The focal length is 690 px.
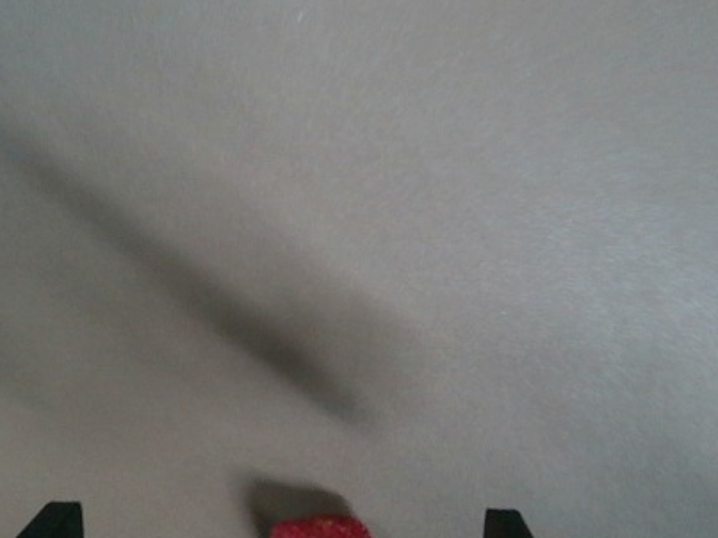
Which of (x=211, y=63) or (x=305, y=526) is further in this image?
(x=305, y=526)

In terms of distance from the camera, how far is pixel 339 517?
21.0 cm

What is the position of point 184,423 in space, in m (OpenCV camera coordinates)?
(-0.052, 0.046, 0.203)

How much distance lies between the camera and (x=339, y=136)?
0.188m

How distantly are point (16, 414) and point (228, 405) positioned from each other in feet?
0.210

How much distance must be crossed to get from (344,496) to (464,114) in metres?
0.118

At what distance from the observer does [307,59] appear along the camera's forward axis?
7.24 inches

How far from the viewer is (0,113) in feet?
0.601

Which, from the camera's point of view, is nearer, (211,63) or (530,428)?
(211,63)

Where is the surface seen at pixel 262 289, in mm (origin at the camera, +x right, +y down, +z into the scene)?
(-27, 6, 196)

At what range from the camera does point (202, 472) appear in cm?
20.7

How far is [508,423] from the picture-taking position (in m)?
0.208

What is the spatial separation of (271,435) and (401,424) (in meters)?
0.039

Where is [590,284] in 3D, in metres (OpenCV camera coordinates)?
(0.066, 0.004, 0.200)

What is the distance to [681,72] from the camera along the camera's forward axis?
189mm

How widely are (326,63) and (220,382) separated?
0.095 m

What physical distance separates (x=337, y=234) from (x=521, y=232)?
51mm

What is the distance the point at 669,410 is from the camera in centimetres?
21.0

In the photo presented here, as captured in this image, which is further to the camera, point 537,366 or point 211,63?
point 537,366

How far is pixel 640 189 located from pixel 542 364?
0.185ft

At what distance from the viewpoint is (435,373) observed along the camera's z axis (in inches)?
8.02
